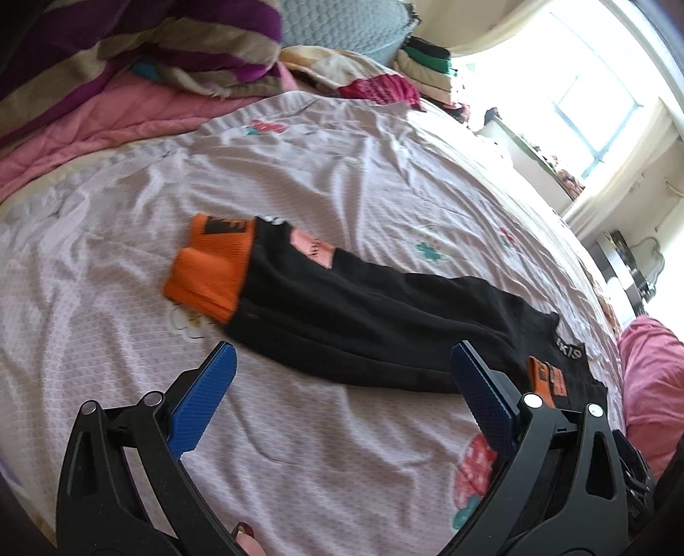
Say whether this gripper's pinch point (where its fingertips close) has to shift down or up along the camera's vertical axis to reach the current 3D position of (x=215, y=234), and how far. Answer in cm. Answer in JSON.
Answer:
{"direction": "up", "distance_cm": 6.2}

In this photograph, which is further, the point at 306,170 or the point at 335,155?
the point at 335,155

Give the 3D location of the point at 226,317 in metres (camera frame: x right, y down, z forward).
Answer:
(-0.067, 0.026, 0.144)

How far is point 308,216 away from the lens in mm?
240

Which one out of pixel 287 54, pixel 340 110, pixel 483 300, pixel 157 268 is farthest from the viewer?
pixel 287 54

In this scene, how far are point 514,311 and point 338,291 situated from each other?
0.260 m

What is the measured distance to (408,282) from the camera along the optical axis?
0.827ft

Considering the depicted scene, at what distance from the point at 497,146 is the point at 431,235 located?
2415mm

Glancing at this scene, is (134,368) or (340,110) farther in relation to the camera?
(340,110)

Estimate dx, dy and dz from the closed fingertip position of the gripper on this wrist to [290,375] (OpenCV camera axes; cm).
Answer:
(-2.9, 2.6, 1.5)

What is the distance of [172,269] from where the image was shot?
13.8 cm

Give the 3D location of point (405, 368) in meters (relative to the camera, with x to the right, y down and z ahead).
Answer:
(0.043, 0.065, 0.168)

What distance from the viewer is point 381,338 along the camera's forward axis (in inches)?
7.02

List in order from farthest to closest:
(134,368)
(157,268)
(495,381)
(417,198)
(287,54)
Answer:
(287,54) > (417,198) > (157,268) > (134,368) > (495,381)

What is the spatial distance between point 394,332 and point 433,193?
0.311 meters

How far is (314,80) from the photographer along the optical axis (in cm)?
51.7

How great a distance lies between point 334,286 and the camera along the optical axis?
0.192m

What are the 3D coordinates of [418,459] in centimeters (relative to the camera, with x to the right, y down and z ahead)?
(5.2, 12.6, 14.0)

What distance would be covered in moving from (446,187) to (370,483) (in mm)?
479

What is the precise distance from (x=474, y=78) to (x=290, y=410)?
8.728ft

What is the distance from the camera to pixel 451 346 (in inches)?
7.90

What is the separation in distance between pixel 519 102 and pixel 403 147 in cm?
312.2

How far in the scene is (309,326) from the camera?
0.163 meters

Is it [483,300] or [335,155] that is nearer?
[483,300]

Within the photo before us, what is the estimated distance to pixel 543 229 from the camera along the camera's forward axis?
0.756m

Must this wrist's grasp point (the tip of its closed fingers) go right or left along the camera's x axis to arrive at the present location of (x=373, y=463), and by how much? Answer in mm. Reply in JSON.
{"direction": "right", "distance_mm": 20}

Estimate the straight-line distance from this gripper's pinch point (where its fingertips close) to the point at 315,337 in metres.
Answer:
0.033
